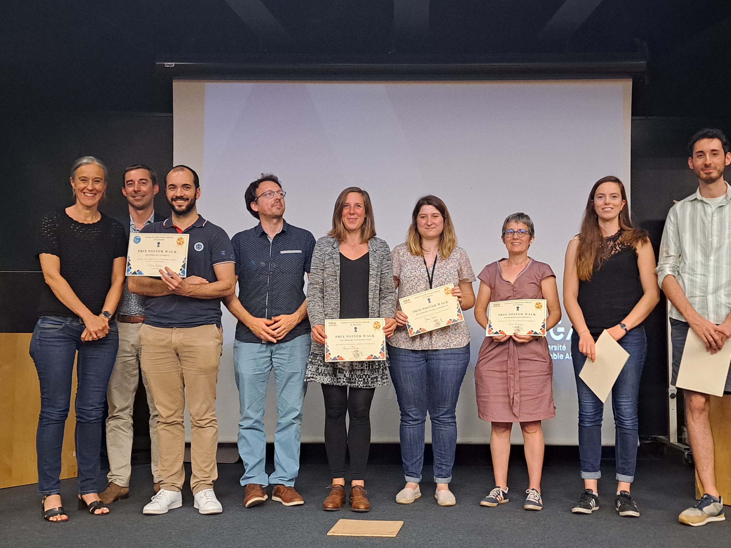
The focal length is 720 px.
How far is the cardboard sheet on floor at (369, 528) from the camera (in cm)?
312.3
